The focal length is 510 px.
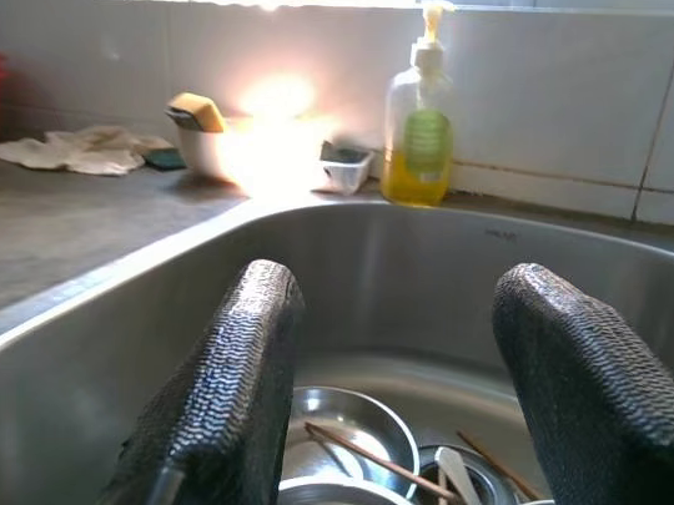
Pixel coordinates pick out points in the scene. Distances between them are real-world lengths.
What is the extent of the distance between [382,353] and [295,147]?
26.3 cm

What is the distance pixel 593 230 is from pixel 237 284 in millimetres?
466

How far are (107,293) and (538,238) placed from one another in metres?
0.377

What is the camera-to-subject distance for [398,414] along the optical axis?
0.509m

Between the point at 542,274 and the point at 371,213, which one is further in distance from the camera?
the point at 371,213

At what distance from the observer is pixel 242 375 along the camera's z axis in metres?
0.064

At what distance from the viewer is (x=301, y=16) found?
0.579m

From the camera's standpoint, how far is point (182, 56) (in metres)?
0.663

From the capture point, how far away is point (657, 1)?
479 mm

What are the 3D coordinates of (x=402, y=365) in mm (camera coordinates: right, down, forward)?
(71, 121, 541)

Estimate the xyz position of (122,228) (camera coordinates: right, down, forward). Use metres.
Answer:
(-0.173, -0.019, 0.416)

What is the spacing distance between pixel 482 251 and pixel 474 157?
0.109 m

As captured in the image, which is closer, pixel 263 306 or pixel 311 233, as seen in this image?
pixel 263 306

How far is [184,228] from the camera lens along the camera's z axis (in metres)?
0.423

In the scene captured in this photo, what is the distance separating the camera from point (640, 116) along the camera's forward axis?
469 mm

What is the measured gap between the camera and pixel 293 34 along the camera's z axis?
0.588m

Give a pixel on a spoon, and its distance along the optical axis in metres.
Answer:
[458, 476], 0.354 metres

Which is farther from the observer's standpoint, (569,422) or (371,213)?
(371,213)
